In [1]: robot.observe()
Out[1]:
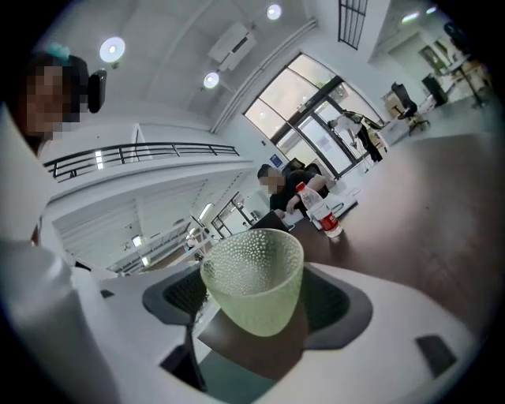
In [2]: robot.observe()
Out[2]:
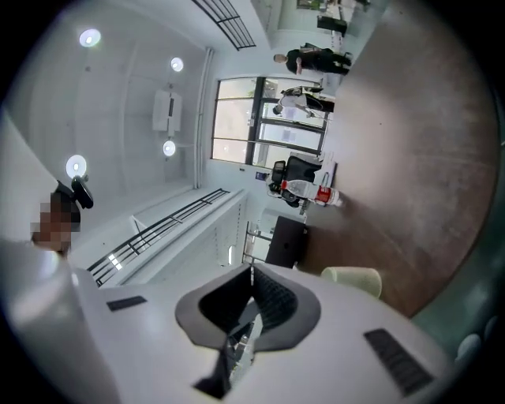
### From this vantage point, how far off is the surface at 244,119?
about 3.8 meters

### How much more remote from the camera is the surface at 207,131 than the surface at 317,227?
about 3.6 meters

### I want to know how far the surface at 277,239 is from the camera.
about 0.6 meters

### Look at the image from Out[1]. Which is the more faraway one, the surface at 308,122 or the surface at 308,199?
the surface at 308,122

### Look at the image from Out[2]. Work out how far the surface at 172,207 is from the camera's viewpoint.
about 3.4 meters

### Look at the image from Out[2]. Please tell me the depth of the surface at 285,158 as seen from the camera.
about 3.9 meters

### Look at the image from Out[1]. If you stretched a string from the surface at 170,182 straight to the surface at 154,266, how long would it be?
about 4.9 meters

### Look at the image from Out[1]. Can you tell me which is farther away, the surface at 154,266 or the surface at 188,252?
the surface at 154,266

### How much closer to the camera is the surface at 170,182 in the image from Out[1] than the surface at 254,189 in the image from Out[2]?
2.6 meters

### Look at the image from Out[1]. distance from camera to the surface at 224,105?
about 3.7 meters

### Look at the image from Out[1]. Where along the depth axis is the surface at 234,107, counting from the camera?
about 3.7 meters

